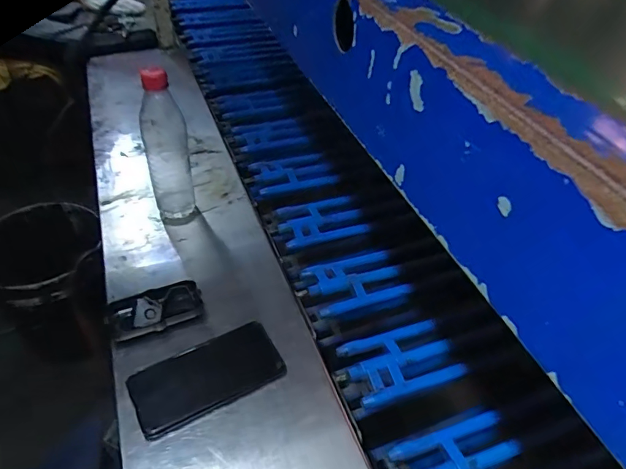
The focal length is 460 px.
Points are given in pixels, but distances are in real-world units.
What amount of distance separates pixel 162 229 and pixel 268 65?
0.61 metres

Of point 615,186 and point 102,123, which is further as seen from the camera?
point 102,123

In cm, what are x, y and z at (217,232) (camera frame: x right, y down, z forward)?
(-14.6, -0.3, 70.8)

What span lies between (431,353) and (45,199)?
1.10m

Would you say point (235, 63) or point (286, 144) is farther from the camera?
point (235, 63)

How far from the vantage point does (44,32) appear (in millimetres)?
1679

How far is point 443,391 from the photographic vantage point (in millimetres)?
713

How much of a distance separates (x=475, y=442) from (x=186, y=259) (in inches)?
17.46

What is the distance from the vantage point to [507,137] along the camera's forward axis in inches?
6.52

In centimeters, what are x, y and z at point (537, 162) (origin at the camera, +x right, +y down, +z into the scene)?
(7.5, -2.4, 15.6)

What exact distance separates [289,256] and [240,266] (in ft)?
1.13

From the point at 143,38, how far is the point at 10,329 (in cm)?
90.5

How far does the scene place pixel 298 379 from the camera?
524 mm

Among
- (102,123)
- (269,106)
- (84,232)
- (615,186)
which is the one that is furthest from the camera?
(84,232)

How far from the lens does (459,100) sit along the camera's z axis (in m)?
0.19

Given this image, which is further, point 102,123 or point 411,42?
point 102,123

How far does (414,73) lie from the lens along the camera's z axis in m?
0.21

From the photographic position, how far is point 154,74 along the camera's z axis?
56.3cm

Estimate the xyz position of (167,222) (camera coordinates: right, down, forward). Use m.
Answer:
(-0.220, -0.018, 0.703)

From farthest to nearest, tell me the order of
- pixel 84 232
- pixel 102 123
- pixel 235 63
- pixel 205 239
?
pixel 84 232 > pixel 235 63 > pixel 102 123 > pixel 205 239

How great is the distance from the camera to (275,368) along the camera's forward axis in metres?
0.53

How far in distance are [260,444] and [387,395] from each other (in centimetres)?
17.1

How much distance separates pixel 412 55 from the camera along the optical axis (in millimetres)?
212
